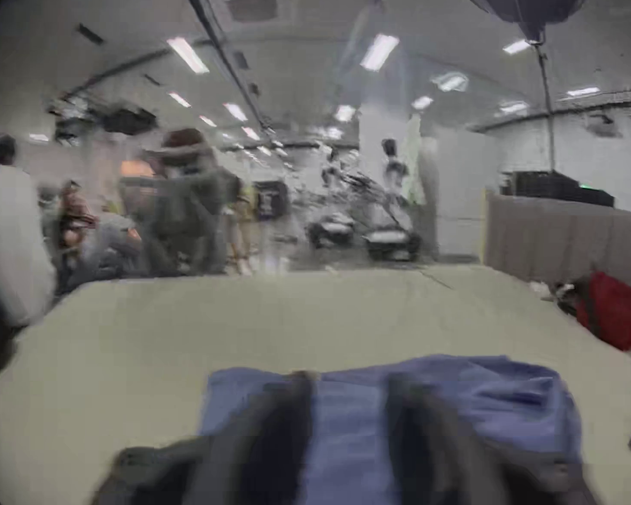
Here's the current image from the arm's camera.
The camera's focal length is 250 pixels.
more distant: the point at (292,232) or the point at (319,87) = point at (319,87)
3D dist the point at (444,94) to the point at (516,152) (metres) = 2.7
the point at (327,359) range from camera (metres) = 0.4
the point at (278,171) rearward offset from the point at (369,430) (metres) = 7.0
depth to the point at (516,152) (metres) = 5.1
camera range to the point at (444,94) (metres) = 5.5
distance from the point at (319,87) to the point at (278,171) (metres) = 2.8
